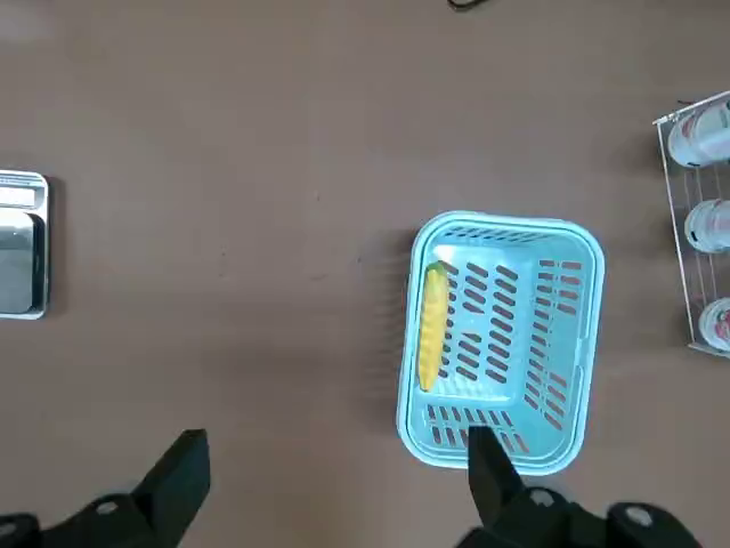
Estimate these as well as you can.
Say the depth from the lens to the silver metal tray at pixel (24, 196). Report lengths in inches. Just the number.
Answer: 23.8
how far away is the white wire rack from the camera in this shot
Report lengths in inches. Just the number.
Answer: 23.7
